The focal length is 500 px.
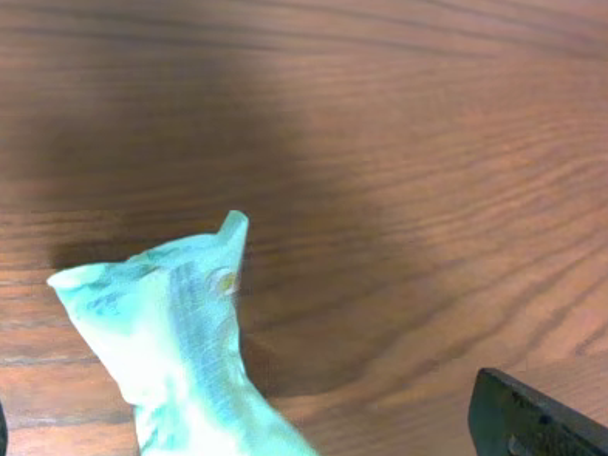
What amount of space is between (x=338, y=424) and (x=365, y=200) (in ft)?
0.380

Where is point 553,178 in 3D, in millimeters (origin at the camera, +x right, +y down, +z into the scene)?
(156, -31, 347)

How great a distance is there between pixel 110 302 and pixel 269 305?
8.6 centimetres

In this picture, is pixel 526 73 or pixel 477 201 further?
pixel 526 73

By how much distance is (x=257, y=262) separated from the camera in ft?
0.798

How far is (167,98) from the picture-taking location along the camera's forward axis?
238 mm

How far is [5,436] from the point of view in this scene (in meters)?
0.089

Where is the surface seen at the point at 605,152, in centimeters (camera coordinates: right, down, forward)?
(20.1, -5.1, 37.5)

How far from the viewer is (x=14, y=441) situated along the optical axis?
0.594ft

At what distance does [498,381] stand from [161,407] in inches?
5.63

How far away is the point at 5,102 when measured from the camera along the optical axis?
8.01 inches

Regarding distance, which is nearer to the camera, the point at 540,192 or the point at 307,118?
the point at 307,118

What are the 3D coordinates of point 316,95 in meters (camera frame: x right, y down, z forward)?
(0.006, -0.072, 0.278)

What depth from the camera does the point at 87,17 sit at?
0.747 ft

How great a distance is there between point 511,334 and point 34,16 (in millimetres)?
302

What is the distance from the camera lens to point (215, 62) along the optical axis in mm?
254

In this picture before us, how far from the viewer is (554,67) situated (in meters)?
0.369

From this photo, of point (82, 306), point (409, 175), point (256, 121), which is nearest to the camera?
point (82, 306)

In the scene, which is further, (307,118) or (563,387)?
(563,387)

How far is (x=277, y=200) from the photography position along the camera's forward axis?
0.835ft

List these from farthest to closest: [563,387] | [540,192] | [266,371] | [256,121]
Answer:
[540,192] → [563,387] → [256,121] → [266,371]

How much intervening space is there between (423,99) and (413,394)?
0.550 ft

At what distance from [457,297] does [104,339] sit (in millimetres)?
195
